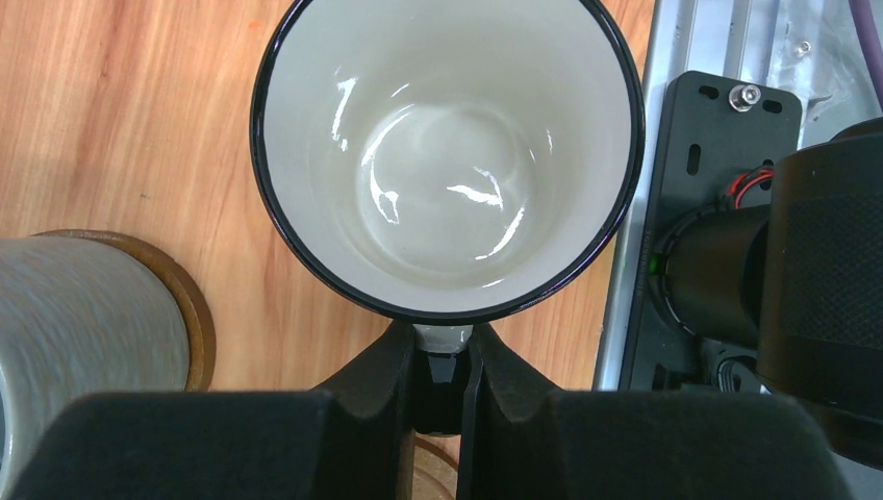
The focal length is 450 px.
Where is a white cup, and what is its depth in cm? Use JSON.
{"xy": [449, 111], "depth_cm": 12.8}
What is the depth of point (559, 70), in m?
0.111
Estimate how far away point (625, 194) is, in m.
0.099
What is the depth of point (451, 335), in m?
0.110
